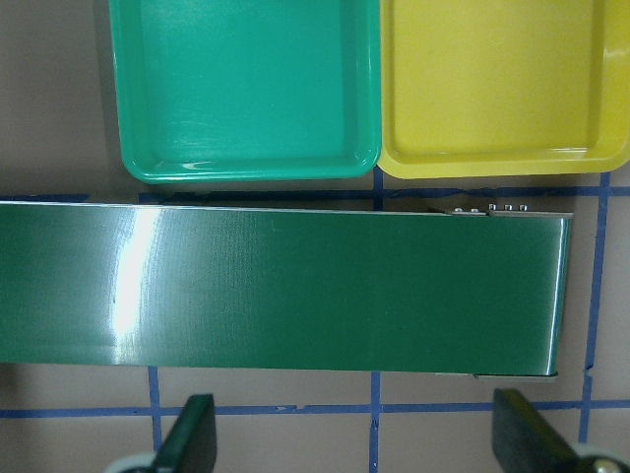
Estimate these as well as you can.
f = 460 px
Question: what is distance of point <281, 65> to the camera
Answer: 0.452 metres.

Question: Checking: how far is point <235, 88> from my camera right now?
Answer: 0.455 metres.

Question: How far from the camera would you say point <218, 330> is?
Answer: 0.423 metres.

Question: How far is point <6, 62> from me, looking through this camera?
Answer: 0.452 metres.

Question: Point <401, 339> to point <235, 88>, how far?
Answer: 0.292 metres.

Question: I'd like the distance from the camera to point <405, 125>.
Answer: 0.464 metres.

